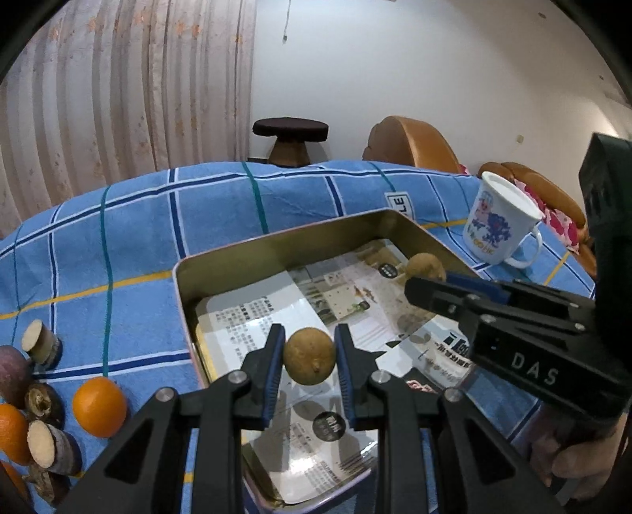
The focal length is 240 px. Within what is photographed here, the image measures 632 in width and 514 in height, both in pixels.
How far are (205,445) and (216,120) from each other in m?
1.99

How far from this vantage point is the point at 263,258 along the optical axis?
0.580 feet

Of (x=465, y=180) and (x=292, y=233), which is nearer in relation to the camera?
(x=292, y=233)

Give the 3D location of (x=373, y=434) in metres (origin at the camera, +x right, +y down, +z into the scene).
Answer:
(0.037, 0.094, 0.112)

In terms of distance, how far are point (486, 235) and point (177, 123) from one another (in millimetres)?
1558

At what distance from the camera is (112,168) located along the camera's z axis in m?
0.76

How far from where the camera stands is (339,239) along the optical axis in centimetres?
20.9

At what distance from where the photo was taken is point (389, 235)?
0.24 metres

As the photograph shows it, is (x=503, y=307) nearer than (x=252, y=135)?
Yes

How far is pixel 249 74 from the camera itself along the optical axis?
1.61 meters

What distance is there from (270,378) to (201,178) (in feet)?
0.63

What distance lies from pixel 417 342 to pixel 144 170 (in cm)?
131.5

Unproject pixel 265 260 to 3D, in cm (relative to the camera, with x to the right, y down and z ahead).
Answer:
(-3.3, -0.8, 17.9)

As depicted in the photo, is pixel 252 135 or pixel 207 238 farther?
pixel 252 135

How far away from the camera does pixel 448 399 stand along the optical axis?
0.06 meters

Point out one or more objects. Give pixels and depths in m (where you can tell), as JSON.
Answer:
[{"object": "brown round fruit", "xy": [309, 355], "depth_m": 0.097}, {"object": "orange", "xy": [100, 406]}, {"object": "gold metal tin", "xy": [277, 245], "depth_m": 0.174}, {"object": "purple root", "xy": [12, 376]}]

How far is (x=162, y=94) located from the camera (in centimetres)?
84.7

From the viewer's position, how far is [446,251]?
0.593ft
